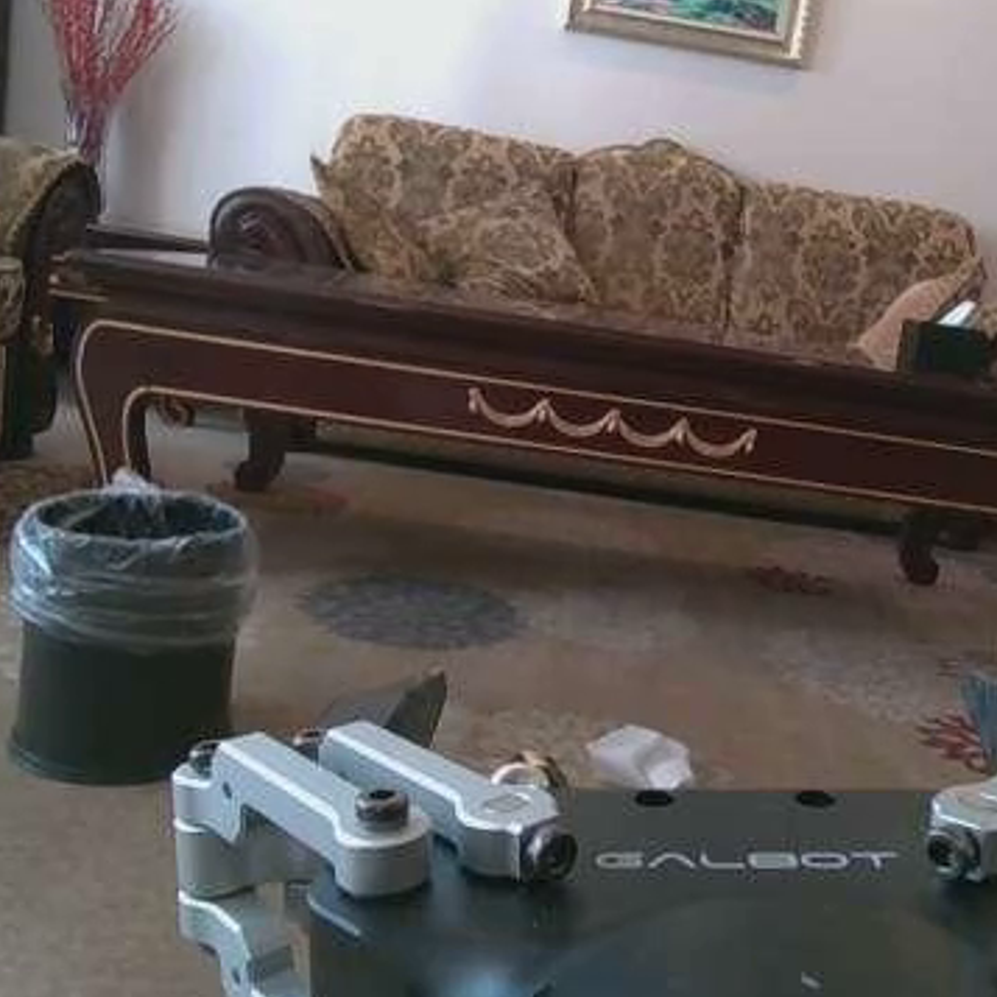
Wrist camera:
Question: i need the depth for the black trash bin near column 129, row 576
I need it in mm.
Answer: 1096 mm

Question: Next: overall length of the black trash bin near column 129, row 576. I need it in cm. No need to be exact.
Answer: 34 cm

